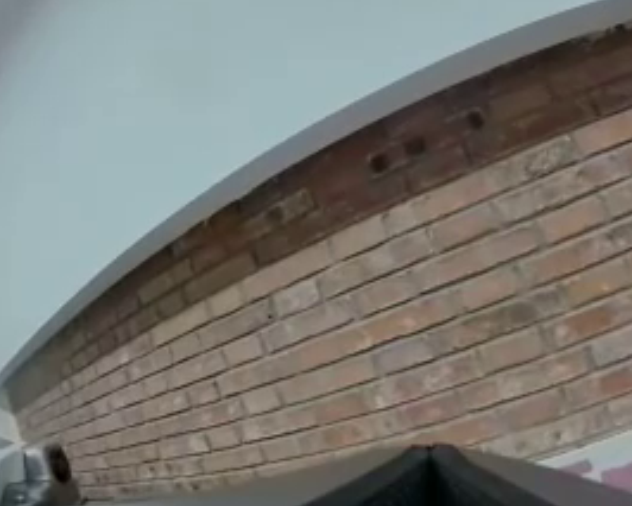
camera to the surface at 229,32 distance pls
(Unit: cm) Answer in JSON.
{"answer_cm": 66.1}
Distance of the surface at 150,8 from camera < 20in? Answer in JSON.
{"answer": false}
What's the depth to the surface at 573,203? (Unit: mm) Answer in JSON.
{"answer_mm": 475}
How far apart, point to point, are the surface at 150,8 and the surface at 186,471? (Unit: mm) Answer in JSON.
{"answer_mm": 1159}
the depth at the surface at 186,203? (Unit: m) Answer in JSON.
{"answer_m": 0.697}
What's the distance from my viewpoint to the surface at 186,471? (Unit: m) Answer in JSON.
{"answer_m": 0.936}
